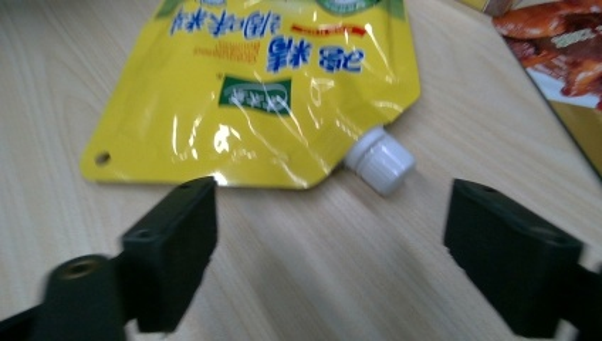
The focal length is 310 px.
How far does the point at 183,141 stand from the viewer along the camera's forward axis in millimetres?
137

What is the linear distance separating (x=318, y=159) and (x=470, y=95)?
8.8 centimetres

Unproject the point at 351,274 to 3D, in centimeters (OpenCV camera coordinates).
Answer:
(1.9, 3.9, 11.5)

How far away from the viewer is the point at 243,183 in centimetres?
12.9

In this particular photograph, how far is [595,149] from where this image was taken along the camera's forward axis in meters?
0.134

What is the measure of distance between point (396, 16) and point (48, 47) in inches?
8.35

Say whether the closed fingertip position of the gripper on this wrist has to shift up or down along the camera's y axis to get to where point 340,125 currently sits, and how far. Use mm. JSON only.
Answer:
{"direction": "up", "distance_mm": 26}

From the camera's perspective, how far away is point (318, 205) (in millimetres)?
129

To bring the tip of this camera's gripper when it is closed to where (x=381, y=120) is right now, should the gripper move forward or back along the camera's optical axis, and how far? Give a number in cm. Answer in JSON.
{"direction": "forward", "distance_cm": 2.2}

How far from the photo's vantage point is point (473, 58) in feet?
0.545

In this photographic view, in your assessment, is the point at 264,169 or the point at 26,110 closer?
the point at 264,169

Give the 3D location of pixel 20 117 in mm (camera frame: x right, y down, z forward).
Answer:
(-150, -29, 165)

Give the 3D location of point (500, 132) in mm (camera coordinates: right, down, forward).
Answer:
(93, -18, 143)

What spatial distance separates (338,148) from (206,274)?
0.237 feet

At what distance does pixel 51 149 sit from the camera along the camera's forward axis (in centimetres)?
15.3

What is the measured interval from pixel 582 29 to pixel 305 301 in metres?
0.200

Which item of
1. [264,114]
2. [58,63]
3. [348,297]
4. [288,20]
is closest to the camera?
[348,297]

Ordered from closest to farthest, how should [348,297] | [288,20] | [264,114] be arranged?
1. [348,297]
2. [264,114]
3. [288,20]

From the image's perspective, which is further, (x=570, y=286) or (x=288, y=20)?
(x=288, y=20)

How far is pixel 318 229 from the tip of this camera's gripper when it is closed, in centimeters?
2.1

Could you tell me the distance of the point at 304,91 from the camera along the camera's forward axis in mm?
143

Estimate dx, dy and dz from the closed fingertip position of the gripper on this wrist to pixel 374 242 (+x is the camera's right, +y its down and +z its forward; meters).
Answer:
(0.020, 0.021, 0.008)

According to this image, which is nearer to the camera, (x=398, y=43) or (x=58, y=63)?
(x=398, y=43)

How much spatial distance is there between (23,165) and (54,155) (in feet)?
0.048

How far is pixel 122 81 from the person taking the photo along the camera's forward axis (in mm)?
167

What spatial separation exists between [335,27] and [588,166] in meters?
0.131

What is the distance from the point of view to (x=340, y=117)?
134mm
